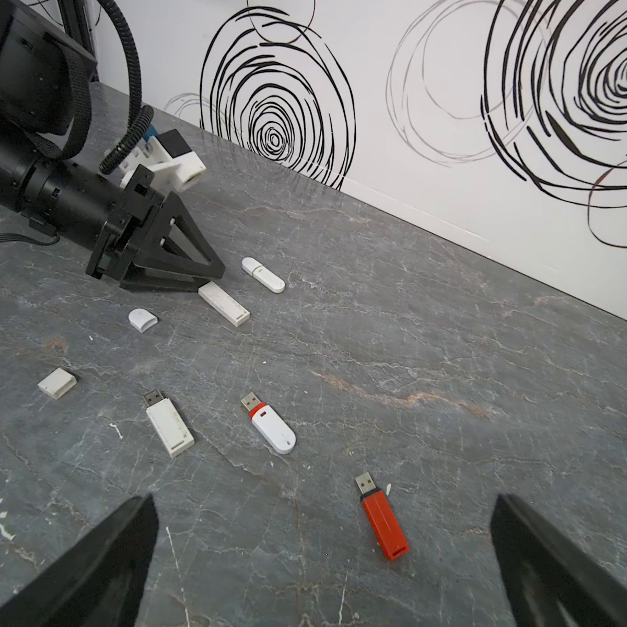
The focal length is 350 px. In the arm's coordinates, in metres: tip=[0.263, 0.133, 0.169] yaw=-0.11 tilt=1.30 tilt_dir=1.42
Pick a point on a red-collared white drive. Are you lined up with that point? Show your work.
Red-collared white drive: at (274, 429)
Spot straight below the gripper: (283, 624)
Offset right in the image ~ -0.019 m
Offset up in the image ~ 0.108 m
Image right, in the arm's axes = (cos(yaw), sin(yaw)) = (cos(-0.11), sin(-0.11)) = (0.994, -0.110)
Image up, in the arm's axes = (-sin(yaw), cos(yaw)) = (0.110, 0.994)
Move = offset right * image right + offset up * image up = -0.019 * (0.994, -0.110) + 0.108 * (0.110, 0.994) = (-0.007, 0.109) m
Goal = tip + move = (0.263, 0.133) + (-0.007, 0.109) = (0.256, 0.242) m
Length of the move = sqrt((-0.007)**2 + 0.109**2) = 0.109 m
Lined up (within 0.02 m)? 0.109 >= 0.02, so no
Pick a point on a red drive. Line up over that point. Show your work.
Red drive: at (383, 523)
Spot straight below the gripper: (283, 624)
Offset right in the image ~ 0.063 m
Offset up in the image ~ 0.051 m
Image right, in the arm's axes = (cos(yaw), sin(yaw)) = (cos(-0.11), sin(-0.11)) = (0.994, -0.110)
Image up, in the arm's axes = (-sin(yaw), cos(yaw)) = (0.110, 0.994)
Move = offset right * image right + offset up * image up = 0.063 * (0.994, -0.110) + 0.051 * (0.110, 0.994) = (0.068, 0.044) m
Goal = tip + move = (0.263, 0.133) + (0.068, 0.044) = (0.331, 0.177) m
Length of the move = sqrt(0.068**2 + 0.044**2) = 0.081 m
Lined up before the move (within 0.02 m)? 0.081 >= 0.02, so no
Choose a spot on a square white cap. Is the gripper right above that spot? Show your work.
Square white cap: at (57, 382)
Spot straight below the gripper: (283, 624)
Offset right in the image ~ -0.185 m
Offset up in the image ~ 0.123 m
Image right, in the arm's axes = (cos(yaw), sin(yaw)) = (cos(-0.11), sin(-0.11)) = (0.994, -0.110)
Image up, in the arm's axes = (-sin(yaw), cos(yaw)) = (0.110, 0.994)
Move = offset right * image right + offset up * image up = -0.185 * (0.994, -0.110) + 0.123 * (0.110, 0.994) = (-0.170, 0.143) m
Goal = tip + move = (0.263, 0.133) + (-0.170, 0.143) = (0.093, 0.276) m
Length of the move = sqrt((-0.170)**2 + 0.143**2) = 0.222 m
Lined up (within 0.02 m)? 0.222 >= 0.02, so no
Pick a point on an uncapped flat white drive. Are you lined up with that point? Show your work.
Uncapped flat white drive: at (169, 427)
Spot straight below the gripper: (283, 624)
Offset right in the image ~ -0.096 m
Offset up in the image ~ 0.100 m
Image right, in the arm's axes = (cos(yaw), sin(yaw)) = (cos(-0.11), sin(-0.11)) = (0.994, -0.110)
Image up, in the arm's axes = (-sin(yaw), cos(yaw)) = (0.110, 0.994)
Move = offset right * image right + offset up * image up = -0.096 * (0.994, -0.110) + 0.100 * (0.110, 0.994) = (-0.084, 0.110) m
Goal = tip + move = (0.263, 0.133) + (-0.084, 0.110) = (0.179, 0.243) m
Length of the move = sqrt((-0.084)**2 + 0.110**2) = 0.138 m
Lined up (within 0.02 m)? 0.138 >= 0.02, so no
